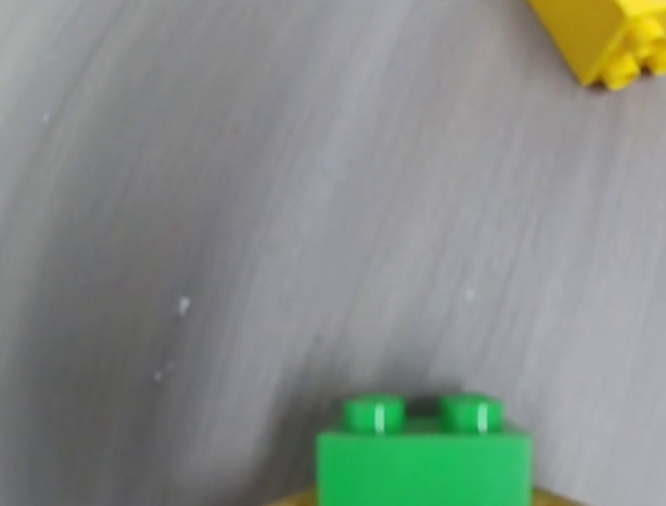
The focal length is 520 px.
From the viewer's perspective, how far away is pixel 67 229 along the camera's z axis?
0.116m

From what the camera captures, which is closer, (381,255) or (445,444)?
(445,444)

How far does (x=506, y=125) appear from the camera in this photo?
11.1cm

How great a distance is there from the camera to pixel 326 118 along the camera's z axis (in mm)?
115

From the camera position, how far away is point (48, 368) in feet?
0.361

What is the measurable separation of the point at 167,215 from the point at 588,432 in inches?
4.12

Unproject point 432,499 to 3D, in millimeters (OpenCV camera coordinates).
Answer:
(13, 36, 68)

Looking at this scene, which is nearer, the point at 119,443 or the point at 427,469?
the point at 427,469

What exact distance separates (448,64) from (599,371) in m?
0.078

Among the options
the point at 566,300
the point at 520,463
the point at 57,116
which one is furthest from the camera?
the point at 57,116

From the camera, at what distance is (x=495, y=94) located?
112 mm

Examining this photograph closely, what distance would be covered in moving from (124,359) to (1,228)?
55 mm

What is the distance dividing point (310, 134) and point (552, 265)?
0.198 ft

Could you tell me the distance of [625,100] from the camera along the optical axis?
4.31 inches

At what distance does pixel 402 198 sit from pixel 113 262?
0.068m

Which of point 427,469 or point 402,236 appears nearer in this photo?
point 427,469

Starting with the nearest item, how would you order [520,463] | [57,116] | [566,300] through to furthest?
[520,463], [566,300], [57,116]

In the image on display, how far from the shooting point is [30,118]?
0.125 m

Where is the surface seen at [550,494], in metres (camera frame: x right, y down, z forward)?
(0.037, 0.043, 0.078)

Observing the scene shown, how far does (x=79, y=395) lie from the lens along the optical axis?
0.108 m

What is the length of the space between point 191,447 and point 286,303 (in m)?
0.038

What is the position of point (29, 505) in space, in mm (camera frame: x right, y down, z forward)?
(-85, 65, 104)

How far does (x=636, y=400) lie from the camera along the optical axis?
3.78 inches
